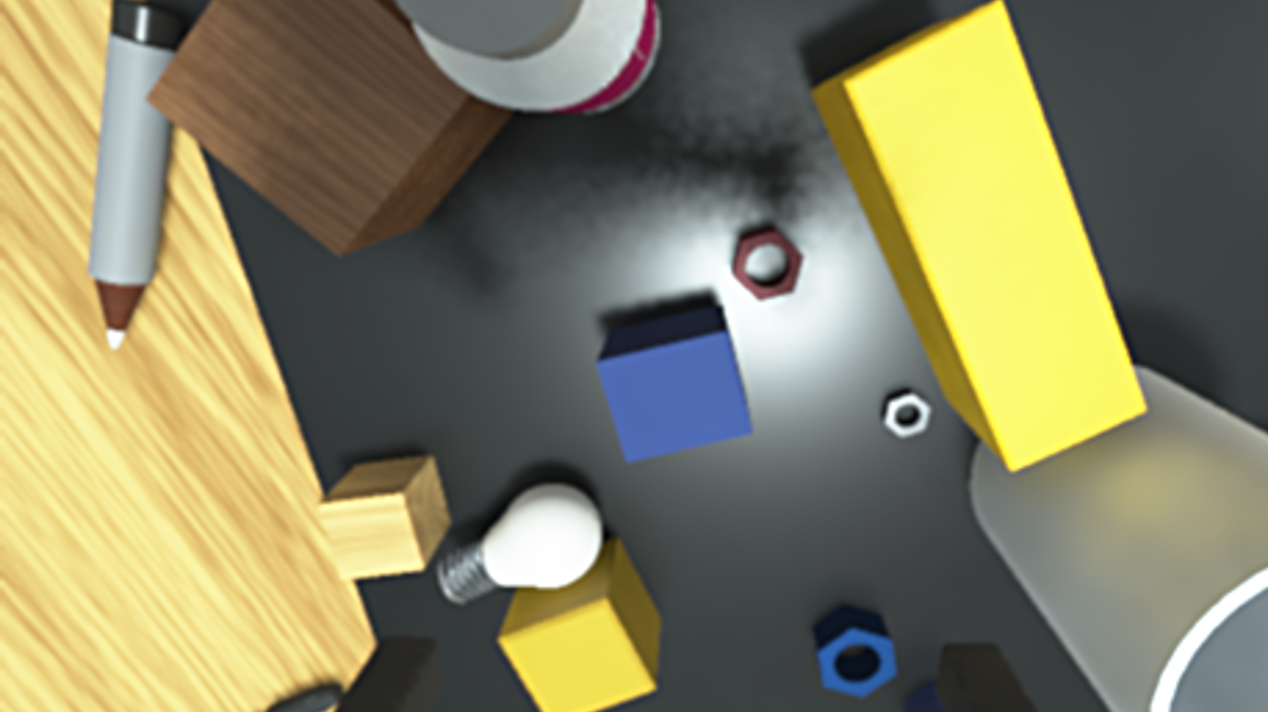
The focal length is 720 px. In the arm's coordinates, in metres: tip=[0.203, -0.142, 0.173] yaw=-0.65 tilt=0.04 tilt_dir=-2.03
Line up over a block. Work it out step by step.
Block: pixel (674, 383)
Spot straight below the gripper: (693, 404)
Error right in the image: about -0.005 m
Error up in the image: about 0.006 m
Image right, in the arm's axes = (cos(yaw), sin(yaw)) = (cos(-0.65), sin(-0.65)) = (0.796, -0.605)
Image up, in the arm's axes = (-sin(yaw), cos(yaw)) = (0.605, 0.796)
Move = error right * image right + error up * image up = -0.005 * (0.796, -0.605) + 0.006 * (0.605, 0.796) = (0.000, 0.008) m
Goal = tip + move = (0.203, -0.142) + (0.000, 0.008) = (0.203, -0.134) m
Distance to move = sqrt(0.000^2 + 0.008^2) = 0.008 m
Lined up before moving (within 0.02 m)? 0.008 < 0.02, so yes
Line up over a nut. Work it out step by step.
Nut: pixel (782, 278)
Spot straight below the gripper: (693, 404)
Error right in the image: about 0.026 m
Error up in the image: about 0.031 m
Image right, in the arm's axes = (cos(yaw), sin(yaw)) = (cos(-0.65), sin(-0.65)) = (0.796, -0.605)
Image up, in the arm's axes = (-sin(yaw), cos(yaw)) = (0.605, 0.796)
Move = error right * image right + error up * image up = 0.026 * (0.796, -0.605) + 0.031 * (0.605, 0.796) = (0.039, 0.009) m
Goal = tip + move = (0.203, -0.142) + (0.039, 0.009) = (0.242, -0.133) m
Distance to move = sqrt(0.039^2 + 0.009^2) = 0.040 m
Lined up before moving (within 0.02 m)? 0.040 >= 0.02, so no
